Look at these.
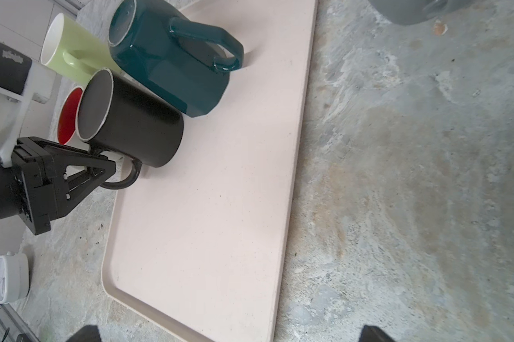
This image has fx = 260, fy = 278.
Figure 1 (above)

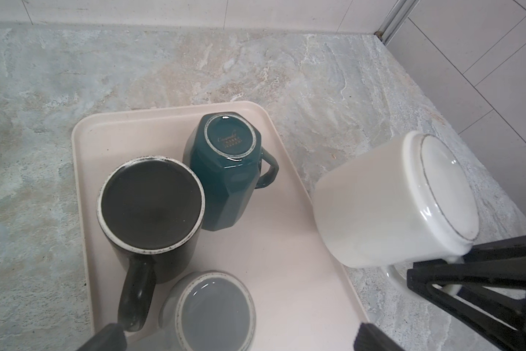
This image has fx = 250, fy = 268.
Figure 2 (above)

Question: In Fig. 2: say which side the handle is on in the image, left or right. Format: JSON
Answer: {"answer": "left"}

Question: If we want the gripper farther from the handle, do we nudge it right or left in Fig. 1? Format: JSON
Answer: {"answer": "right"}

